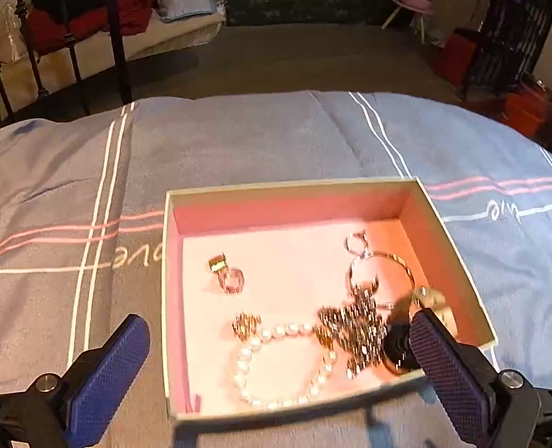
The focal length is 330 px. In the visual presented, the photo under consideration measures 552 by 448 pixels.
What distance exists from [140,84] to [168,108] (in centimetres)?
132.1

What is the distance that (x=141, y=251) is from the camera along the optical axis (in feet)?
0.826

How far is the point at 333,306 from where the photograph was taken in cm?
22.9

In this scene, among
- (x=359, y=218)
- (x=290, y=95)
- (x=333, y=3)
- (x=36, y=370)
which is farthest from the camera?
(x=333, y=3)

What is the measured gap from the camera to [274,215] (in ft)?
0.842

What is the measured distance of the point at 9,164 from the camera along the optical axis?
1.016 ft

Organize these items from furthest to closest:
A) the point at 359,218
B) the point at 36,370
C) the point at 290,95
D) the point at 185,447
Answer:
the point at 290,95 → the point at 359,218 → the point at 36,370 → the point at 185,447

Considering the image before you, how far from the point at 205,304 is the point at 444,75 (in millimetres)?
2169

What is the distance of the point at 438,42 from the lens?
7.660 ft

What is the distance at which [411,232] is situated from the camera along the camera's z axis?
268 millimetres

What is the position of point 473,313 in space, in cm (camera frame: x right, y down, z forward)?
(13.5, 6.2, 18.7)

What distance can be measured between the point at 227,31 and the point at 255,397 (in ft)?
7.650

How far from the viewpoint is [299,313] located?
22.4 centimetres

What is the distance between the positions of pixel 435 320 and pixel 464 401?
33 mm

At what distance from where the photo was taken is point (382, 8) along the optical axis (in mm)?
2283

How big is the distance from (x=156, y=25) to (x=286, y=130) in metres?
1.122

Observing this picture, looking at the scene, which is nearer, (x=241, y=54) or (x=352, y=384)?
(x=352, y=384)

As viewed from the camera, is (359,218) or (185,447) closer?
(185,447)

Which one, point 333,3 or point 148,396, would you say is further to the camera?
point 333,3

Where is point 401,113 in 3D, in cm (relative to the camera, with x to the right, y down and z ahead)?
(17.0, -15.0, 40.0)

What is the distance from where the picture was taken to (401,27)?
2.429 metres

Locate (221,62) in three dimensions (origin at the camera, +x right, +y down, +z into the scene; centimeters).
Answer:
(-30.1, -88.9, 162.4)

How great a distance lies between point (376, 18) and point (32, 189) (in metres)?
2.947
